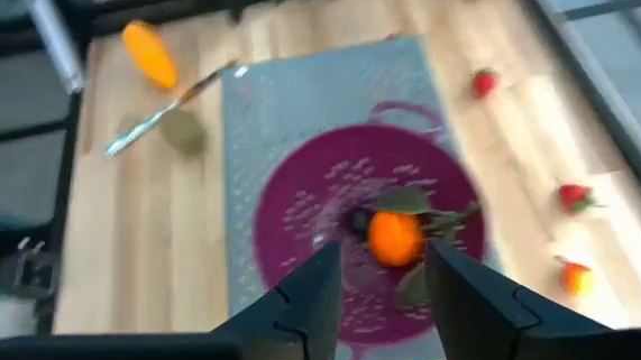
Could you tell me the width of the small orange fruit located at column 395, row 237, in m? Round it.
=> 0.04 m
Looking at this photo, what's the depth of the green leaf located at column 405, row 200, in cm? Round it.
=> 27 cm
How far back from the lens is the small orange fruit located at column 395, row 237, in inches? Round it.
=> 10 in
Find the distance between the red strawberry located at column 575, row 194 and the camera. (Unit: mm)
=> 424 mm
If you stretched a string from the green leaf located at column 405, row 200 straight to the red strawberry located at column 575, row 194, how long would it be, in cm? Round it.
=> 27 cm
